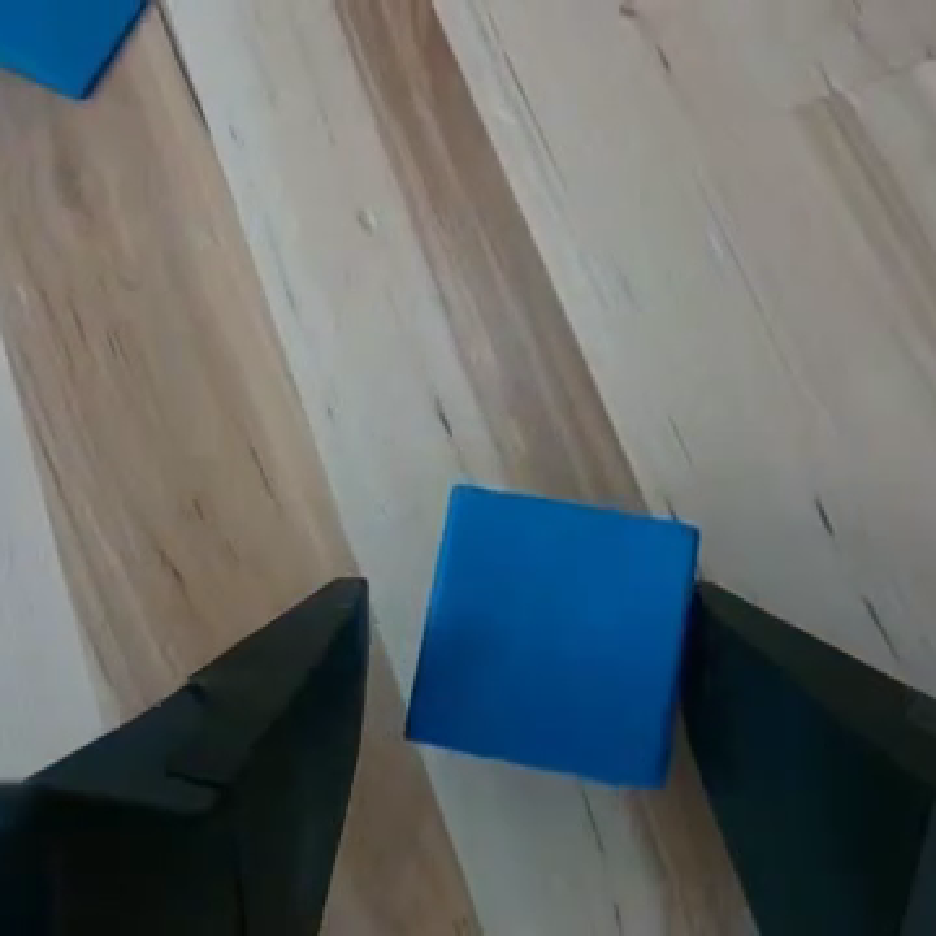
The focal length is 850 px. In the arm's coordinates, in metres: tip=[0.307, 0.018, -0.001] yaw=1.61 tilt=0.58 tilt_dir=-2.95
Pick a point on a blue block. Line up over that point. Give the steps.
Blue block: pixel (565, 575)
Spot straight below the gripper: (535, 622)
Offset right in the image: about 0.003 m
Offset up in the image: about 0.005 m
Image right, in the arm's axes = (cos(yaw), sin(yaw)) = (cos(1.61), sin(1.61)) = (-0.039, 0.999)
Image up, in the arm's axes = (-sin(yaw), cos(yaw)) = (-0.999, -0.039)
Move = offset right * image right + offset up * image up = 0.003 * (-0.039, 0.999) + 0.005 * (-0.999, -0.039) = (-0.005, 0.003) m
New position = tip + move = (0.307, 0.018) + (-0.005, 0.003) = (0.302, 0.021) m
Length of the move = sqrt((-0.005)^2 + 0.003^2) = 0.006 m
Already lined up (within 0.02 m)? 0.006 < 0.02, so yes
